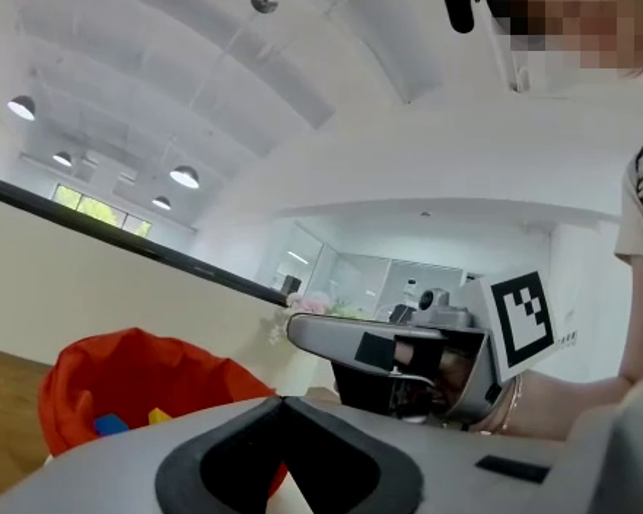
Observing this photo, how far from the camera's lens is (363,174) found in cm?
234.3

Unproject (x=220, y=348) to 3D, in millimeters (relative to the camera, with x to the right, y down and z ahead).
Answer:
(-234, 215, 450)

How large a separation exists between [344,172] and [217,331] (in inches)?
95.71

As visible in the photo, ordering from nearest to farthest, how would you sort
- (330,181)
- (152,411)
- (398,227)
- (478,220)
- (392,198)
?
(152,411)
(392,198)
(330,181)
(478,220)
(398,227)

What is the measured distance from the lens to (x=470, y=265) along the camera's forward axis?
2.965 m

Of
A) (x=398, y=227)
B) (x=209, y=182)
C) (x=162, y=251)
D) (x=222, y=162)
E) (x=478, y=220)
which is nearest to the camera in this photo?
(x=162, y=251)

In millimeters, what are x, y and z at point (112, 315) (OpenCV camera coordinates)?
(-377, 97, 282)

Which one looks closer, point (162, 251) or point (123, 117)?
point (162, 251)

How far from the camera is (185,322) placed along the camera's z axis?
0.390 metres

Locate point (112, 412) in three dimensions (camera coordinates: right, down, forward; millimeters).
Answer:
(-192, 144, 116)

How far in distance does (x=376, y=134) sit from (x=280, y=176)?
1.600 metres

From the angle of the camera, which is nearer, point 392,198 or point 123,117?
point 392,198

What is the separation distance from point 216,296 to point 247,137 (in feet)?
13.192

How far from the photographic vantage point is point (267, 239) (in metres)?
3.386

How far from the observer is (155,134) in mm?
3385

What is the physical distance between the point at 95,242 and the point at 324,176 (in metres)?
2.678

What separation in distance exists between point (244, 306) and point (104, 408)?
389 mm

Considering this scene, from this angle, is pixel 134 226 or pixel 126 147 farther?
pixel 134 226

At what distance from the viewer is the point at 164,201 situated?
457.0cm

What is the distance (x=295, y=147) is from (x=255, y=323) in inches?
139.41

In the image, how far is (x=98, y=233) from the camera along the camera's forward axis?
0.269 m

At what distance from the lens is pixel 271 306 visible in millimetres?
558

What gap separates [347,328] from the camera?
0.136 metres
